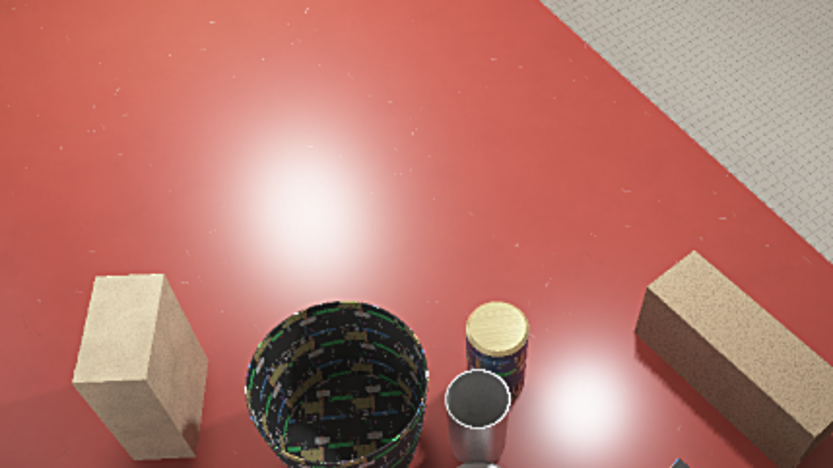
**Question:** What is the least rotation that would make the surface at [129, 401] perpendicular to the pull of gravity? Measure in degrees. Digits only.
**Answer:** 90

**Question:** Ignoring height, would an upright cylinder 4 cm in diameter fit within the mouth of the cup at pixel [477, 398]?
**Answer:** Yes

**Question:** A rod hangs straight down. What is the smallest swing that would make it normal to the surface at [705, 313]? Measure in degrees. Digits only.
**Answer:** 0

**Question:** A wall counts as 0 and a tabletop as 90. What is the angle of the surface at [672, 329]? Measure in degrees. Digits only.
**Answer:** 0

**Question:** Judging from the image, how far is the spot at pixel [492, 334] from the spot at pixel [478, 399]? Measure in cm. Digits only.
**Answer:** 9

